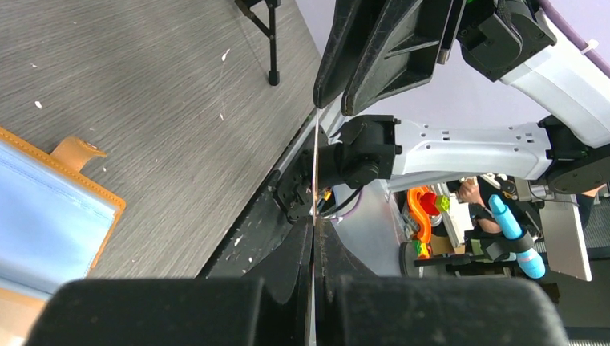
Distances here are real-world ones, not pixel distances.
The spot at pixel column 585, row 166 and the spot at pixel column 567, row 63: distance?
Answer:
15.6 cm.
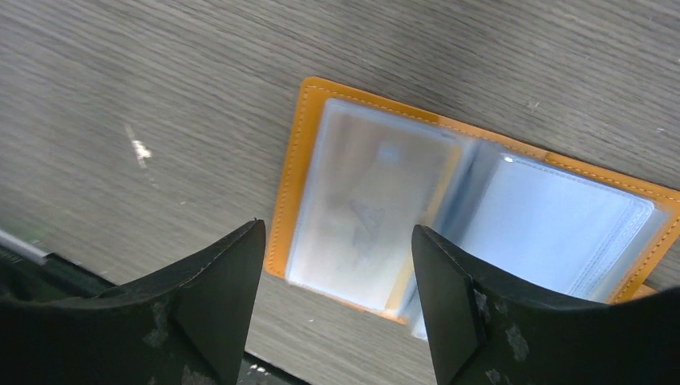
The spot at pixel column 422, row 140 and the spot at pixel column 578, row 338: distance?
Answer:
10.6 cm.
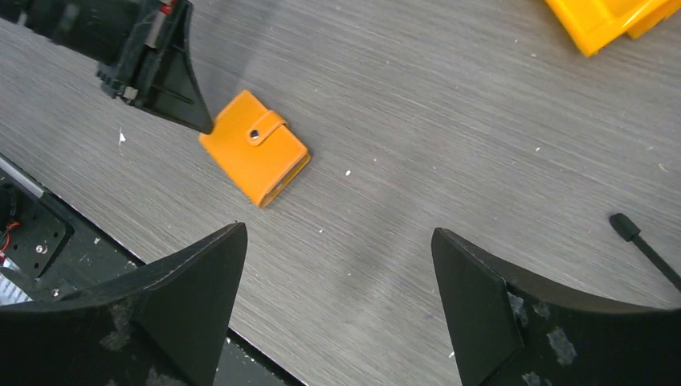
The spot at pixel column 93, row 48 and the spot at pixel column 242, row 26: distance?
Answer:
17.5 cm.
